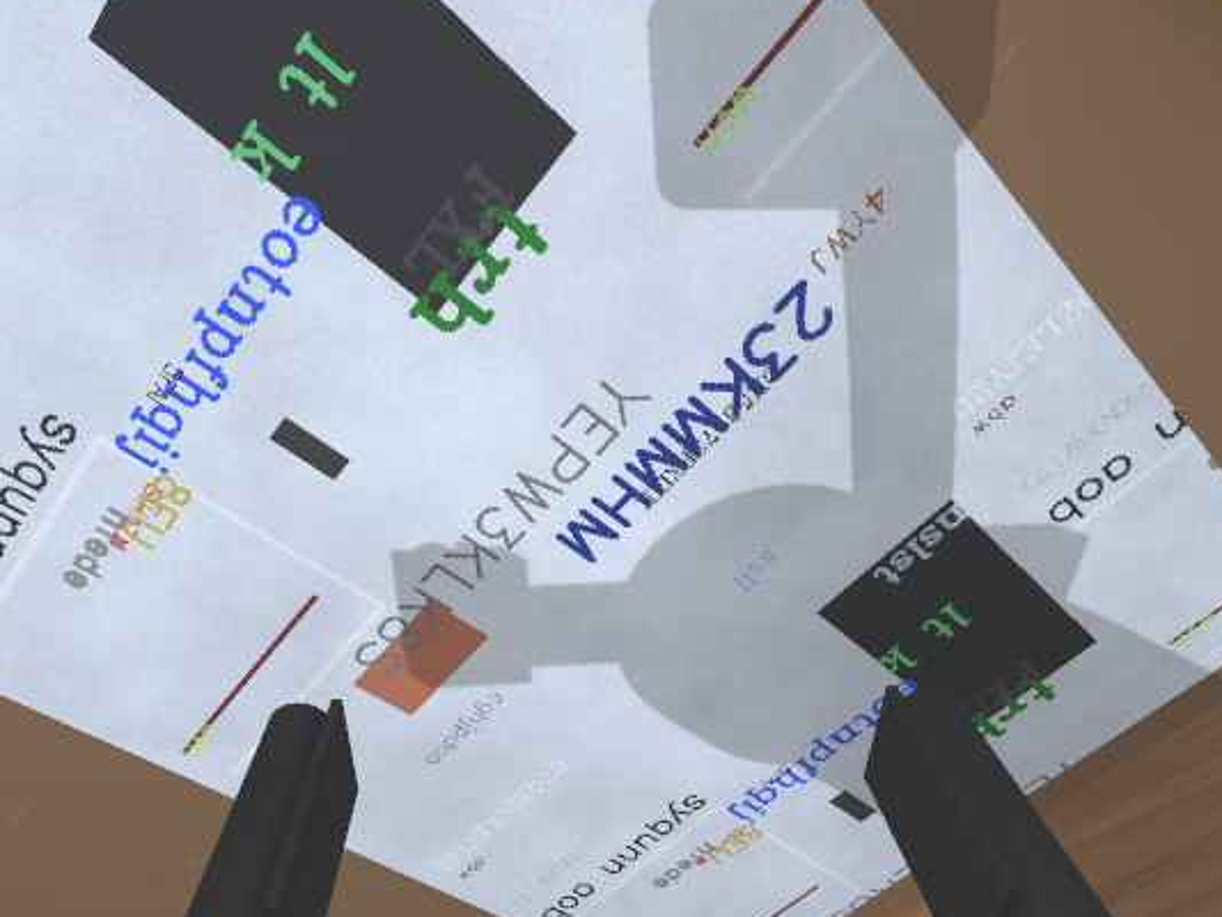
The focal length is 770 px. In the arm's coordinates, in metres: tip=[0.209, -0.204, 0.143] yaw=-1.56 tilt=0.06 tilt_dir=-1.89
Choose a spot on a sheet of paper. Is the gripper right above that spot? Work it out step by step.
Sheet of paper: pixel (494, 418)
Spot straight below the gripper: (572, 532)
Gap right in the image ≈ -0.015 m
Gap up in the image ≈ 0.026 m
Image right, in the arm's axes = (cos(yaw), sin(yaw)) = (cos(-1.56), sin(-1.56)) = (0.011, -1.000)
Image up, in the arm's axes = (-sin(yaw), cos(yaw)) = (1.000, 0.011)
Move = gap right × image right + gap up × image up = -0.015 × (0.011, -1.000) + 0.026 × (1.000, 0.011) = (0.026, 0.015) m
New position = tip + move = (0.209, -0.204) + (0.026, 0.015) = (0.235, -0.189) m
Distance to move = √(0.026² + 0.015²) = 0.030 m
Lined up (within 0.02 m)? 0.030 ≥ 0.02, so no
